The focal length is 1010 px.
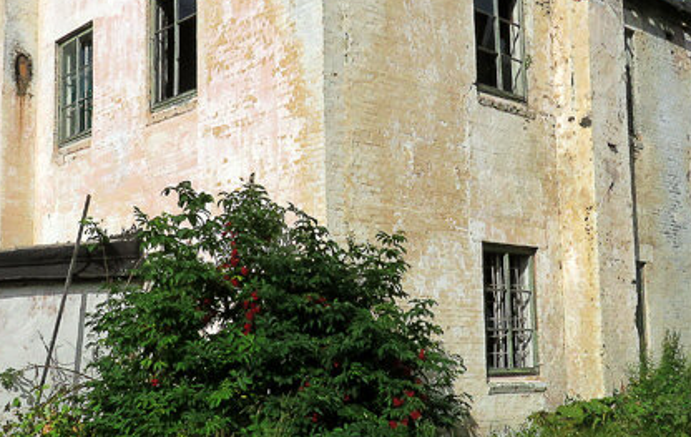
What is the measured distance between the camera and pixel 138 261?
9.88m

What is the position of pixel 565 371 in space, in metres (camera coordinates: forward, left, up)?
(12.19, -2.63, -1.82)

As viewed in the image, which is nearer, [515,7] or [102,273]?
[102,273]

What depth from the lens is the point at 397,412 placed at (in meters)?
8.67

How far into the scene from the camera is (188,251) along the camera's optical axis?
9.02 m

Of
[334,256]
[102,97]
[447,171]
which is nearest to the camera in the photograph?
[334,256]

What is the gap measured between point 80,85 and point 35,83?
1.11 m

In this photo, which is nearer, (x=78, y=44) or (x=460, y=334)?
(x=460, y=334)

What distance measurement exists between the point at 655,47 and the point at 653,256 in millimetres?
3082

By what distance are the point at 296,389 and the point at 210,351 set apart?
2.63 ft

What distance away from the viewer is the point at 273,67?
10378 mm

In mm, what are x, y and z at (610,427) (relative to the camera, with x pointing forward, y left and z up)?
(10769, -2789, -2198)

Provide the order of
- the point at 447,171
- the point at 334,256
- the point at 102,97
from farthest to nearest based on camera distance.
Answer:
1. the point at 102,97
2. the point at 447,171
3. the point at 334,256

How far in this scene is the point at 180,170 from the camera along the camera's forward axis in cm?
1142

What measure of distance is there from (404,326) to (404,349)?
0.45 m

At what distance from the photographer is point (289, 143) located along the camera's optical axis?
10.1 m

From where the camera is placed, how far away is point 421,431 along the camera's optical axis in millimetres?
8744

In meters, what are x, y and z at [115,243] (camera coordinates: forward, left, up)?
(10.25, 2.33, -0.25)

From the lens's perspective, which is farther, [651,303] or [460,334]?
[651,303]

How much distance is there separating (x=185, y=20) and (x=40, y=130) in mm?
3497

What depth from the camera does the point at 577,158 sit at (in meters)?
12.3

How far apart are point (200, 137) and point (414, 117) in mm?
2397

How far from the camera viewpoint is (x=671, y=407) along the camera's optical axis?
11.1m
